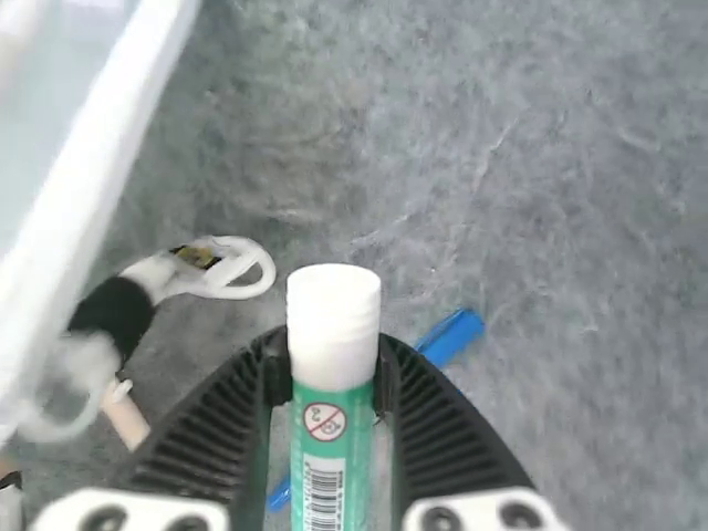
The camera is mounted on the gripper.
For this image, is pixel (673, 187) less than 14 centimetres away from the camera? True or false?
False
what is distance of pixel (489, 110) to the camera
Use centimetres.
22.3 centimetres
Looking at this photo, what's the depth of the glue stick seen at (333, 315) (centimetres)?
11.3 centimetres
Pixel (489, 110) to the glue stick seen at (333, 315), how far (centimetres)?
15.1 centimetres
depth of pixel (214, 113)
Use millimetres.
221 millimetres
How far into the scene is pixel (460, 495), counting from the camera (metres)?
0.081 metres
